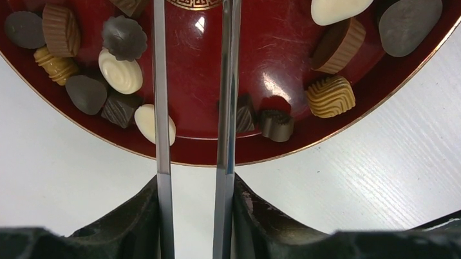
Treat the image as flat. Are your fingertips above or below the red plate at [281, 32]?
Below.
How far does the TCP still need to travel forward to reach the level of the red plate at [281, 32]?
3.6 inches.
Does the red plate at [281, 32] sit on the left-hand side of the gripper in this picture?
No.
